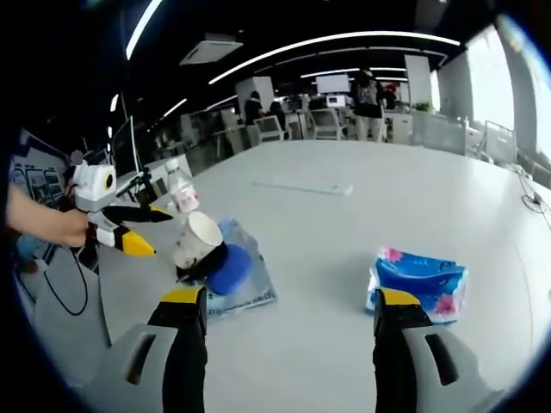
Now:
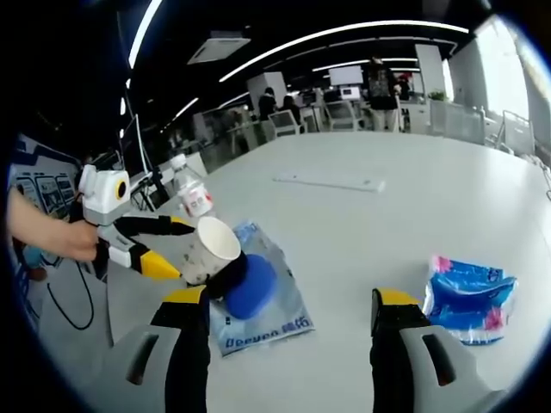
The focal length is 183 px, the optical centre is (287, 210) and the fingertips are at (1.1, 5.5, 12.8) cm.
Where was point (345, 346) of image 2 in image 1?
[305, 315]
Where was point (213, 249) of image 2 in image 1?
[201, 237]
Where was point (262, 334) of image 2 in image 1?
[237, 305]
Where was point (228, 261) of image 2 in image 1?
[213, 247]
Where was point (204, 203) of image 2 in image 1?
[192, 201]
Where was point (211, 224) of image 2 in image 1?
[200, 217]
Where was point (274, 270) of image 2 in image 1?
[249, 256]
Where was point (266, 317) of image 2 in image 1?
[241, 293]
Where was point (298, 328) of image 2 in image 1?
[265, 299]
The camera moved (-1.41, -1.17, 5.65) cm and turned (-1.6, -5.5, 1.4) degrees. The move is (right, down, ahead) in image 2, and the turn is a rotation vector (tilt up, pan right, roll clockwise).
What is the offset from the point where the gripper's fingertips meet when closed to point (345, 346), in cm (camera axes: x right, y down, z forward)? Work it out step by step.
Match in image 1: (305, 315)
Lens distortion: too large to triangulate
Depth by eye ~ 13.6 cm
Right of the camera ~ 5.8 cm
Down from the camera ~ 13.4 cm
Offset = (right, down, depth) - fingertips = (5.8, 13.4, 13.6) - (1.1, 5.5, 12.8) = (4.7, 7.9, 0.8) cm
Is that point where the fingertips would close? no
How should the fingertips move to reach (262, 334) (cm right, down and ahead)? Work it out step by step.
Match in image 1: (237, 305)
Lens distortion: too large to triangulate
Depth by eye ~ 15.7 cm
Right of the camera ~ -2.6 cm
Down from the camera ~ 12.9 cm
Offset = (right, down, depth) - fingertips = (-2.6, 12.9, 15.7) - (1.1, 5.5, 12.8) = (-3.7, 7.4, 2.9) cm
Is that point where the fingertips would close? no
